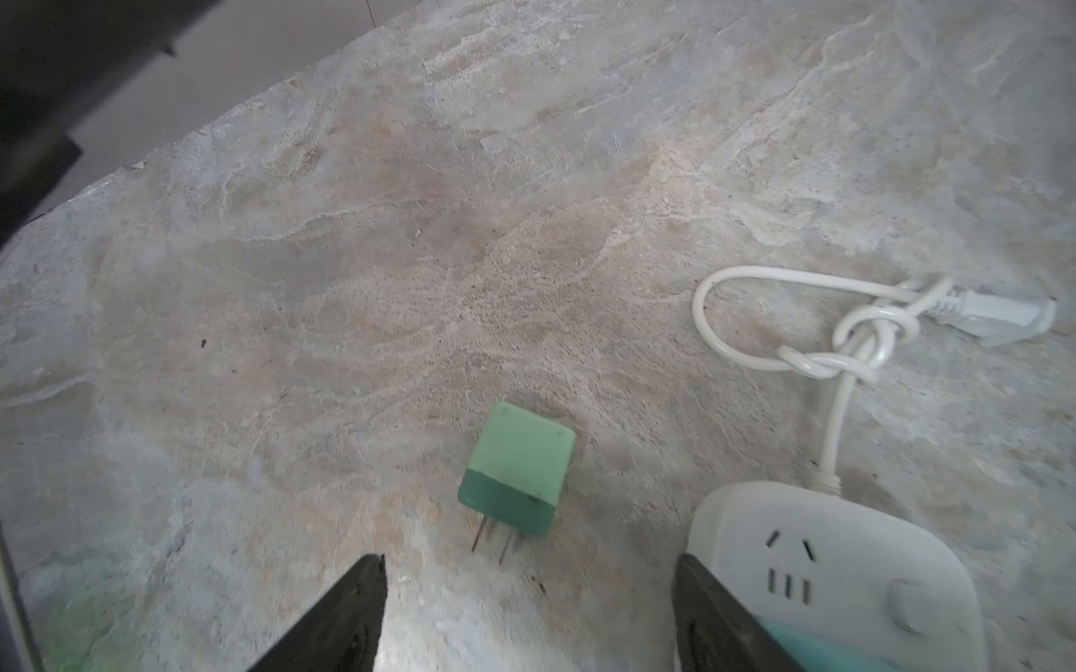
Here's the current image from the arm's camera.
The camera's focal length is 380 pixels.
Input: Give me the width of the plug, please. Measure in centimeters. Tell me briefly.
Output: About 4.0cm across.
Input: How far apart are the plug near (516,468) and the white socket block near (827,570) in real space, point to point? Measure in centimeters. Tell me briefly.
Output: Close to 12.7cm.
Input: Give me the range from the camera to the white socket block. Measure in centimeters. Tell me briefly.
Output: Close to 14.7cm.
